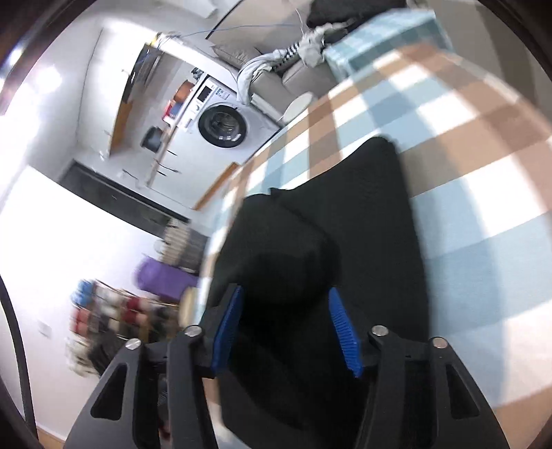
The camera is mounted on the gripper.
Input: Locate any garment with one point.
Output: column 311, row 242
